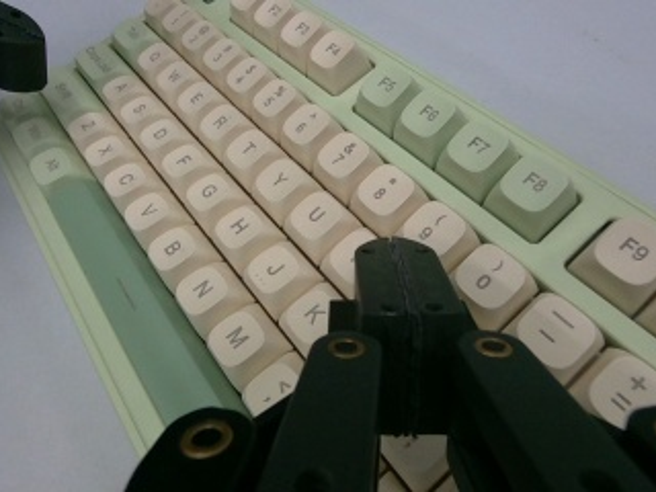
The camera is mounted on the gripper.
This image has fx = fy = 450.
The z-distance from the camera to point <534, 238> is 11.5 centimetres.
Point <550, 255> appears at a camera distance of 11.2 centimetres.
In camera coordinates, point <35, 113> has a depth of 19.0 centimetres.
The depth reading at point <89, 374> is 15.4 centimetres.
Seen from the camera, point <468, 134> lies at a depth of 12.4 centimetres.
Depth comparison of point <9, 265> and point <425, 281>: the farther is point <9, 265>.
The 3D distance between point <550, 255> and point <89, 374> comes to 15.0 centimetres.
